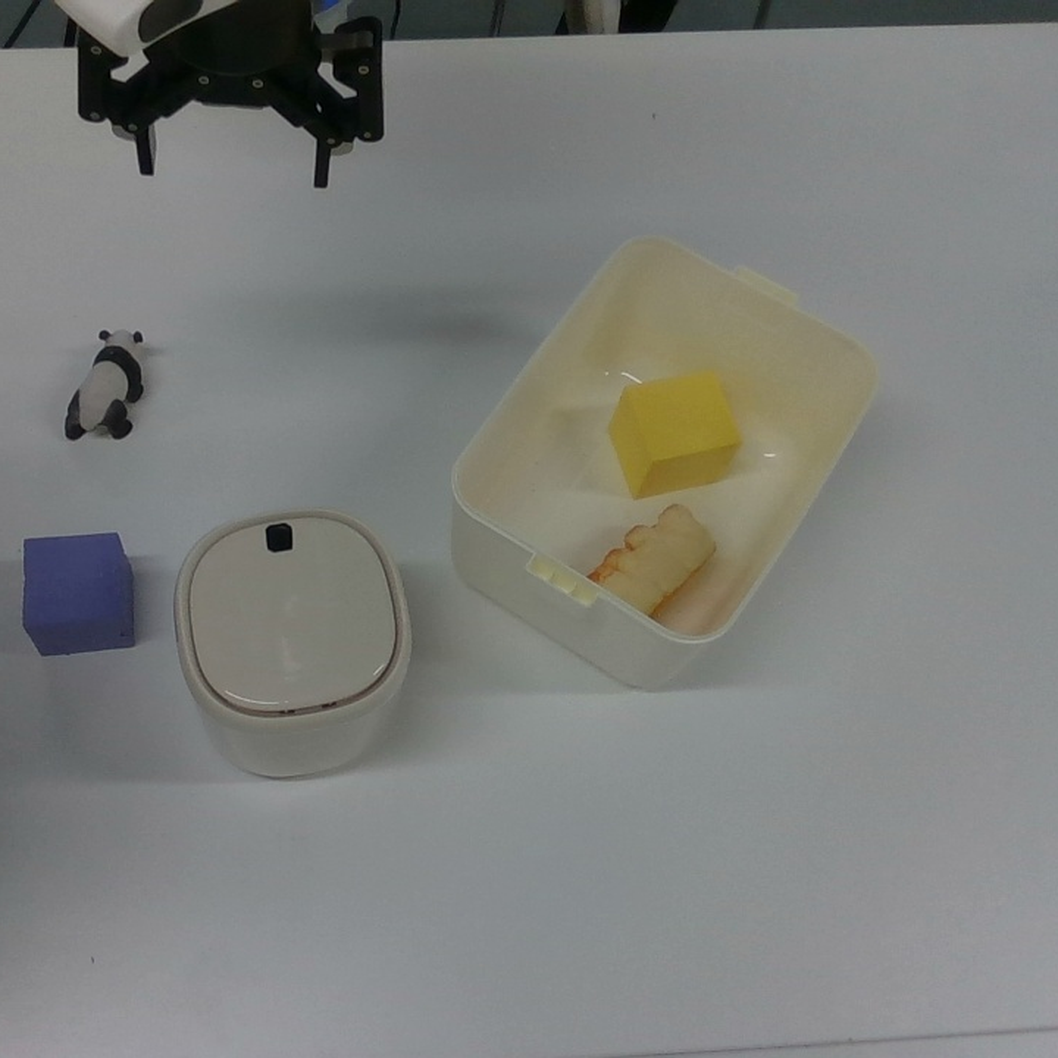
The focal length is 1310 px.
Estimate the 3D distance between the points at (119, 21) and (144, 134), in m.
0.171
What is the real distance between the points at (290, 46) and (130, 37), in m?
0.098
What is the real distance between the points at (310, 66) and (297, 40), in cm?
2.9
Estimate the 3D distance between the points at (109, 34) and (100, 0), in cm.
1.2
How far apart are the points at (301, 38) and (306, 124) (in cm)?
5.8
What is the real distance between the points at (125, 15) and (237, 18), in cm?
6.9
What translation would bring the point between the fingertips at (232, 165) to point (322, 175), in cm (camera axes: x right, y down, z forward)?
4.8, 0.9, -1.2
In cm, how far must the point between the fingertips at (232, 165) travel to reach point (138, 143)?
5.5
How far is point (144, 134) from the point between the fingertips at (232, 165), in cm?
5.6
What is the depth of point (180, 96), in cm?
62.4
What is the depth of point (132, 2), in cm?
49.1
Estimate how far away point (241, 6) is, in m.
0.542
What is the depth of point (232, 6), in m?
0.541
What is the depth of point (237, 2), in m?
0.540
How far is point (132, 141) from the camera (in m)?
0.674
